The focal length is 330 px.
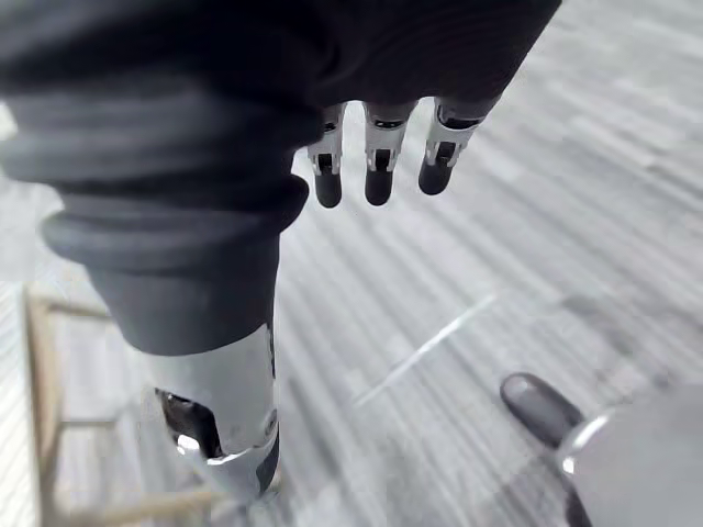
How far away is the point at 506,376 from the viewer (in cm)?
54.3

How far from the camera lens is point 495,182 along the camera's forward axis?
2.202ft

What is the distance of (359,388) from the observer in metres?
0.655

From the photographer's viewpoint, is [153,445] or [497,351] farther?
[153,445]

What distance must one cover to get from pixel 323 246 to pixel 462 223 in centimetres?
33.8

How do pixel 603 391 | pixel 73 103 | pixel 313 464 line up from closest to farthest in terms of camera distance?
pixel 73 103 < pixel 603 391 < pixel 313 464

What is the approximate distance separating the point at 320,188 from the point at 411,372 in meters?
0.518

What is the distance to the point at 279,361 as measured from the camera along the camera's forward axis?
2.563 feet

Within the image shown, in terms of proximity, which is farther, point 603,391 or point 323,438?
point 323,438

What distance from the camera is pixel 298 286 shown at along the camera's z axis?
0.836 m

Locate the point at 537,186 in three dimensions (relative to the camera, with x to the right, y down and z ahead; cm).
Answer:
(36.9, -17.2, 63.0)

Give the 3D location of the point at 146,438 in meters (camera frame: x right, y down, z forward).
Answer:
(-0.485, 0.400, 0.814)

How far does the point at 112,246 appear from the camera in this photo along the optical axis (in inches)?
1.84

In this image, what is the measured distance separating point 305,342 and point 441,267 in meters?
0.343

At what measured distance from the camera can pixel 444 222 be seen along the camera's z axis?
0.696 m

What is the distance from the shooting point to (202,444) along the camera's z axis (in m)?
0.062

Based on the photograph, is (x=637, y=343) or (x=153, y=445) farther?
(x=153, y=445)

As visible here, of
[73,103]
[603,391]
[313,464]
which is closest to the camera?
[73,103]

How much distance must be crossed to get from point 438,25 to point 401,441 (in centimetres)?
63.0

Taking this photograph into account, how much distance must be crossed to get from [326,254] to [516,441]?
538 millimetres

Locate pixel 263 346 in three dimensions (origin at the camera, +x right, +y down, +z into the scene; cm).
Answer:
(-1.6, 1.4, 6.4)

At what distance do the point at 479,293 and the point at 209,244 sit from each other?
62.4 cm

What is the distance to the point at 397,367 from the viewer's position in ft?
2.081
